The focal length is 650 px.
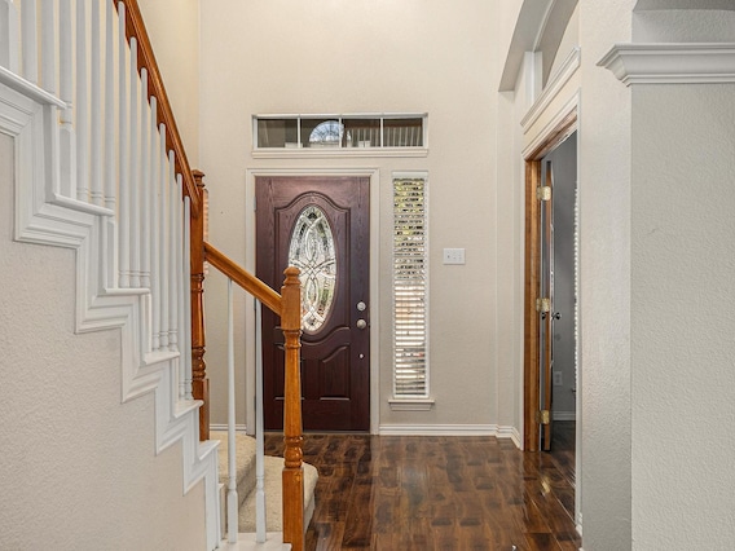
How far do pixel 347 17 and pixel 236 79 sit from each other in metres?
0.98

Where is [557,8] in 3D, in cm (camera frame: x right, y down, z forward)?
(112, -157, 384)

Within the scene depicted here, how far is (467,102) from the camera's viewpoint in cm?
496

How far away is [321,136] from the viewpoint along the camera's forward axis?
505 centimetres

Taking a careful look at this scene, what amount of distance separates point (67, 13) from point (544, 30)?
3.39 m

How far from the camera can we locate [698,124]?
2.05m

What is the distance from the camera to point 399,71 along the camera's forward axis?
4.98 metres

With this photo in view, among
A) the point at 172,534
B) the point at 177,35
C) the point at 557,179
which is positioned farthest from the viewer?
the point at 557,179

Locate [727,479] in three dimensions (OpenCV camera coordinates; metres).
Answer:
(1.12, 0.64, 2.04)

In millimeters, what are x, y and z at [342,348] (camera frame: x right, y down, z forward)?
(-194, 562, 5011)

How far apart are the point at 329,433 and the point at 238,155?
2251 millimetres

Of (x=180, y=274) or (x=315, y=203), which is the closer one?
(x=180, y=274)

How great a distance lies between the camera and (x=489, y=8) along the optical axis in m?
4.94

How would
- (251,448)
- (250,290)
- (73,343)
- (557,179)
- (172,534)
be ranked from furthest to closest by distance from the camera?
(557,179) → (251,448) → (250,290) → (172,534) → (73,343)

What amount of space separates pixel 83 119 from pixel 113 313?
1.50ft

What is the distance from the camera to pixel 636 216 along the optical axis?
208cm

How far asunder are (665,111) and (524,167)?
8.46ft

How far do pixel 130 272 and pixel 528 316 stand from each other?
3308 mm

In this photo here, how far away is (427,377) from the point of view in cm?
503

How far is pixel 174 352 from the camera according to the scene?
1.96m

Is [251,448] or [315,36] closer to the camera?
[251,448]

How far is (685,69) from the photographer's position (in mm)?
2008

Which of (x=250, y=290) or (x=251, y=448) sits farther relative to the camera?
(x=251, y=448)
